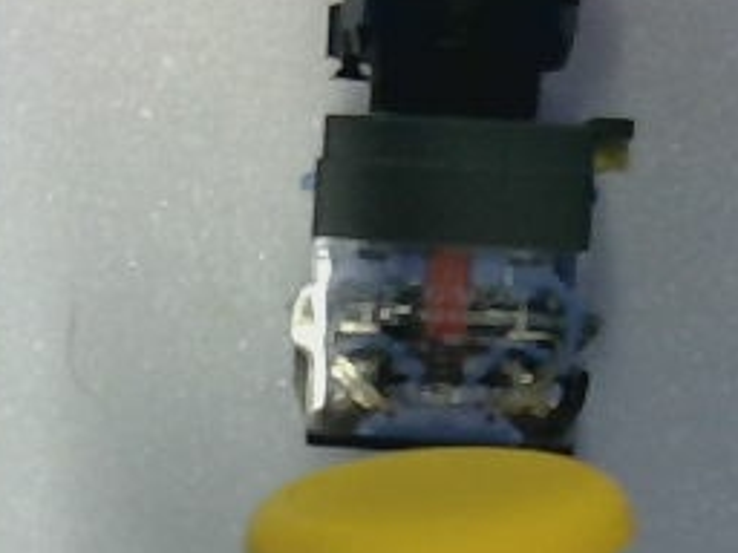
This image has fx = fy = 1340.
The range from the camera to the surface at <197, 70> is 21 cm.
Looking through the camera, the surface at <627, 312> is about 21 cm away.
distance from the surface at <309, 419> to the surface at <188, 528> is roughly 4 cm
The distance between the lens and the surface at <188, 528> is 21 cm.
